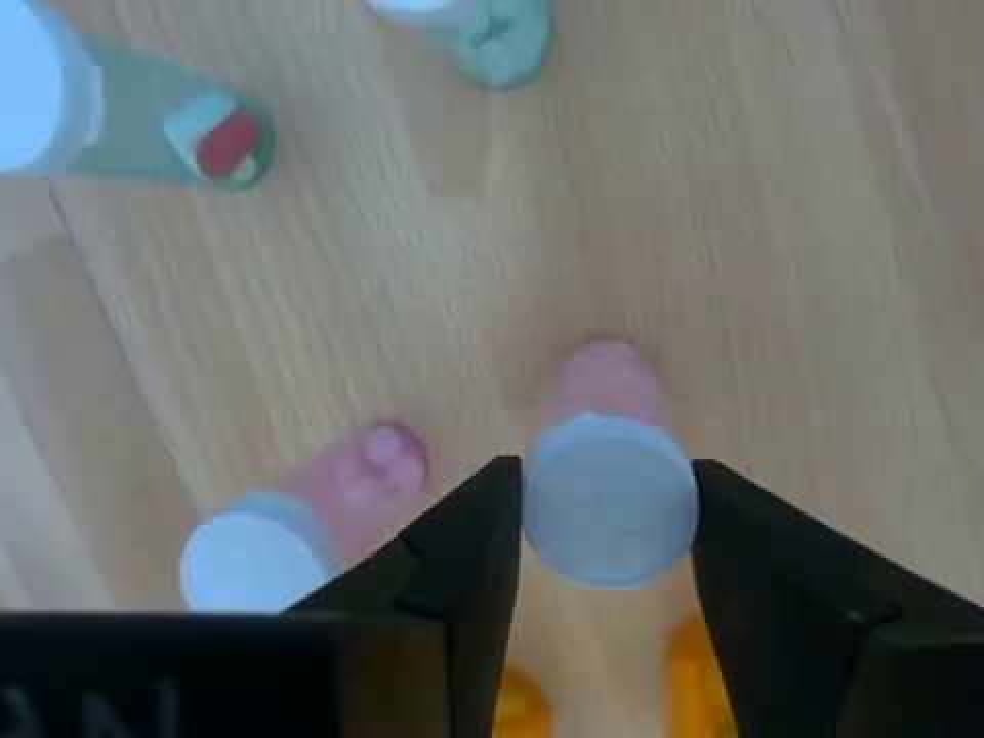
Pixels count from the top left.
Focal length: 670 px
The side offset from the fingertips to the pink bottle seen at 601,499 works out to 2 mm to the left.
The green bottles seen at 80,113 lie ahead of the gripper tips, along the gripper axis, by 17 mm.
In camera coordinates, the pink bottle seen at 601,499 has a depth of 97 mm.
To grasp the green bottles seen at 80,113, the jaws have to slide left.
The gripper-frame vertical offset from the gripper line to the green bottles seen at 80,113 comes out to 59 mm up.
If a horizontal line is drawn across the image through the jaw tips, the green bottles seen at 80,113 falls above it.
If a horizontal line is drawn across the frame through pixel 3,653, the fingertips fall above it.
